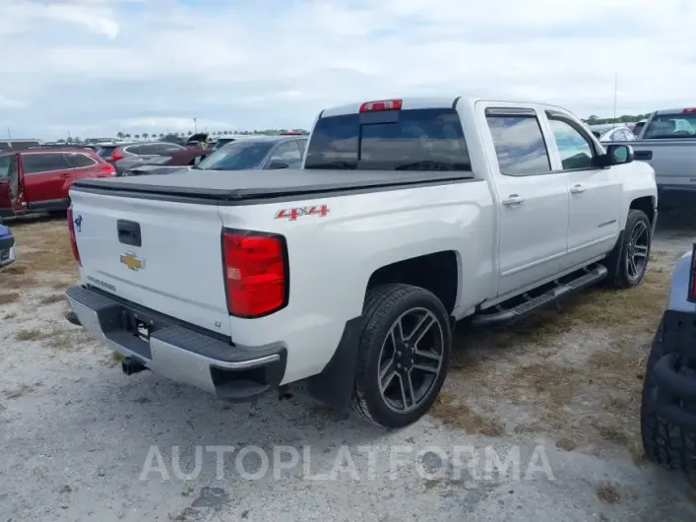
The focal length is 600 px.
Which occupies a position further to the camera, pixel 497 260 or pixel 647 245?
pixel 647 245

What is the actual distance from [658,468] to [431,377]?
1.26 metres

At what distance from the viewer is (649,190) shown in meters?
5.97

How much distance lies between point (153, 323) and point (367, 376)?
1.17 meters

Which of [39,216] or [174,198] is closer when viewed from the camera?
[174,198]

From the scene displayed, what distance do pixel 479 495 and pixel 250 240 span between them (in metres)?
1.63

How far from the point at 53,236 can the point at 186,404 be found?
7.77m

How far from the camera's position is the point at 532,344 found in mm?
4712

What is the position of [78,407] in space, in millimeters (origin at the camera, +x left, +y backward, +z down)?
(1753, -3883, 950)

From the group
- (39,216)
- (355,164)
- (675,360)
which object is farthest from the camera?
(39,216)

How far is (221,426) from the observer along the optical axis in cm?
360

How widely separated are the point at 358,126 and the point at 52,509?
319cm

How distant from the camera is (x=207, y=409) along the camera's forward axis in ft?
12.5

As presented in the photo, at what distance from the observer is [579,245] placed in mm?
4834

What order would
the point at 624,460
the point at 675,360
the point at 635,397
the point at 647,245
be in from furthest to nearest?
the point at 647,245, the point at 635,397, the point at 624,460, the point at 675,360

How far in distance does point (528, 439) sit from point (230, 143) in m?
8.00

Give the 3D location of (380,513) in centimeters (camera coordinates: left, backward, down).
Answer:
(-15, -277, 117)

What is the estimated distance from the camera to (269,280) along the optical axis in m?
2.63

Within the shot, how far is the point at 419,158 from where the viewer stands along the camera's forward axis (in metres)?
4.16

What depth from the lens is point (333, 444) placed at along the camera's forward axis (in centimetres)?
338

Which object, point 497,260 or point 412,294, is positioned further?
point 497,260

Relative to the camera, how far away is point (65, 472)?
316cm

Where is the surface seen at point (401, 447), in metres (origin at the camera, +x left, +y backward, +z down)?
(-0.29, -3.31, 1.03)
